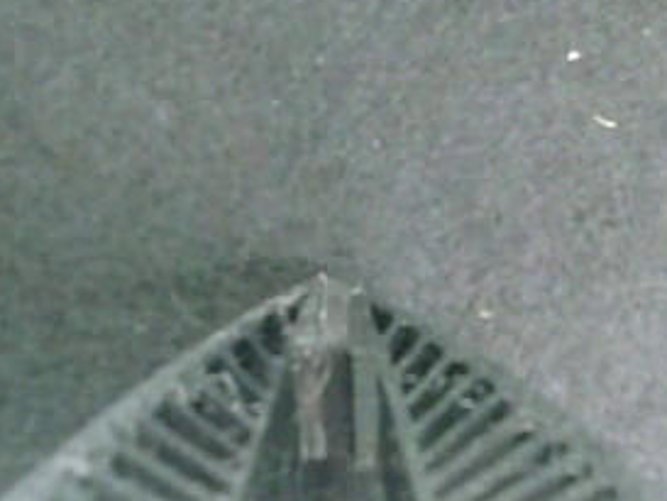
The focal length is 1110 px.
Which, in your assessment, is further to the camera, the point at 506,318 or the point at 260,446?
the point at 506,318

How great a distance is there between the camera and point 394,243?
0.448 feet

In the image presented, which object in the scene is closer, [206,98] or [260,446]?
[260,446]

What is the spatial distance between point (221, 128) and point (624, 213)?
5.1 centimetres

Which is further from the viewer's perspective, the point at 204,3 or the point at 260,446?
the point at 204,3

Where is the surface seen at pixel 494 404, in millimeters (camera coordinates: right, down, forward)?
(15, 14, 105)

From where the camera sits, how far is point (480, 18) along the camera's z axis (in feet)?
0.449

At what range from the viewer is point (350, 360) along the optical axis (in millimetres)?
120

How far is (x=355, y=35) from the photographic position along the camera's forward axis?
0.449ft

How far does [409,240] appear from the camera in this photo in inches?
5.38

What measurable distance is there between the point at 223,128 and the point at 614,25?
5.1 centimetres

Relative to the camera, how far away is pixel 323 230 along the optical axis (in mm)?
137

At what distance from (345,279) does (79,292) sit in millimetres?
32

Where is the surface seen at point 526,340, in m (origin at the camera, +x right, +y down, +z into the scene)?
(0.024, 0.011, 0.137)

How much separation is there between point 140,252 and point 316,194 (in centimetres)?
2.2

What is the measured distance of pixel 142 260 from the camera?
13.6 centimetres

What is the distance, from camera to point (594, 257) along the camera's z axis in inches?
5.38

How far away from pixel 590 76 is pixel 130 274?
0.203 feet

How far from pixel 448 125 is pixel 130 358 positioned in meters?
0.048

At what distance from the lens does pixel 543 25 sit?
0.449 ft

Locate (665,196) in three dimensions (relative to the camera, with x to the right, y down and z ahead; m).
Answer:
(0.041, -0.007, 0.137)
